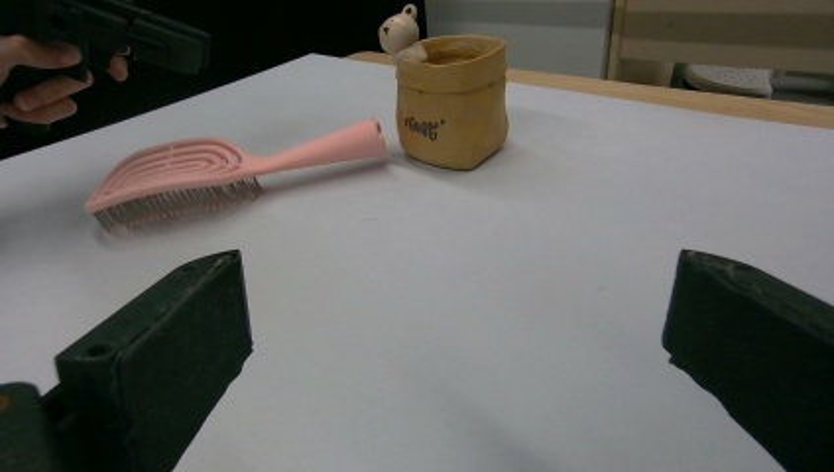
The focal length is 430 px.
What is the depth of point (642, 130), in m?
0.322
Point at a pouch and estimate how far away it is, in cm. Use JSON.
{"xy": [453, 97], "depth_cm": 27.8}
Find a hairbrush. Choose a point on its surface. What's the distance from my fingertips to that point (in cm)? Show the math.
Where the fingertips would meet: at (449, 260), depth ≈ 11.2 cm
Hairbrush: at (225, 168), depth ≈ 31.0 cm
Forward = object depth - fingertip depth = 31.0 - 11.2 = 19.8 cm
Right of the fingertips ≈ -14.7 cm
Down from the fingertips ≈ -5.6 cm
Straight-line distance = √(forward² + right² + down²) = √(19.8² + (-14.7)² + (-5.6)²) = 25.3 cm
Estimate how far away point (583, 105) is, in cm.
37.4
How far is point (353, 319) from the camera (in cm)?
20.8
